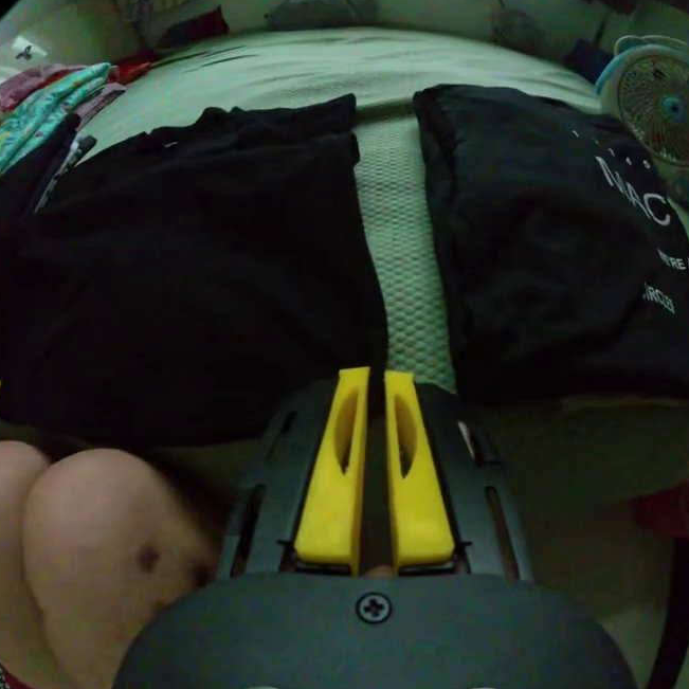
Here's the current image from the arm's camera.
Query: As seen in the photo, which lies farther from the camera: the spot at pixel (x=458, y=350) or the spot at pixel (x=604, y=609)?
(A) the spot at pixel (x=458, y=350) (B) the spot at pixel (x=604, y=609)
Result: (B) the spot at pixel (x=604, y=609)
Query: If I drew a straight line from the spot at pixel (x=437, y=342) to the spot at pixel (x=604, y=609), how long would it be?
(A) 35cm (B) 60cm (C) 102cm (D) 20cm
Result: (C) 102cm
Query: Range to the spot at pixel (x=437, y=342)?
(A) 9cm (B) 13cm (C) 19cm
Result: (C) 19cm
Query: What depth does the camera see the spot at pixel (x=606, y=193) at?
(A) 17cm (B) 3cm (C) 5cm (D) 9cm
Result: (A) 17cm
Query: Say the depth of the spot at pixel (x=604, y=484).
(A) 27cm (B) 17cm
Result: (B) 17cm
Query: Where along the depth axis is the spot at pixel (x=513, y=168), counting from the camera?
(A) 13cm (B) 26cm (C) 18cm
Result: (C) 18cm
